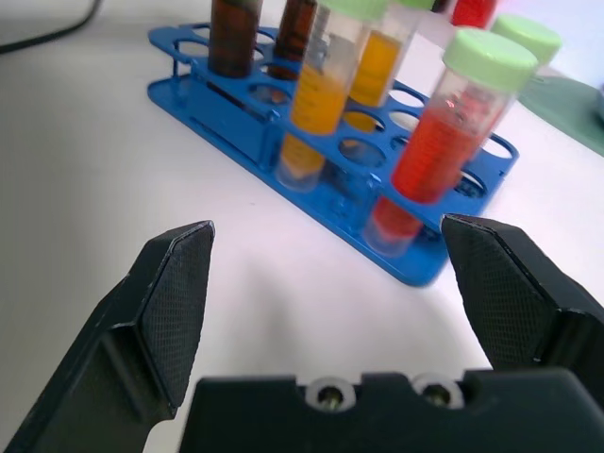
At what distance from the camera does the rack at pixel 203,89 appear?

22.8 centimetres

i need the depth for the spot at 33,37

28.2 centimetres

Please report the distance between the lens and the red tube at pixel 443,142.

16.8 centimetres

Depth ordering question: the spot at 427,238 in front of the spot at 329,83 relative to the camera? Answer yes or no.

no

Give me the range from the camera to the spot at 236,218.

21.0 centimetres

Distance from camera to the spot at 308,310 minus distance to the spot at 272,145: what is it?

-4.4 centimetres

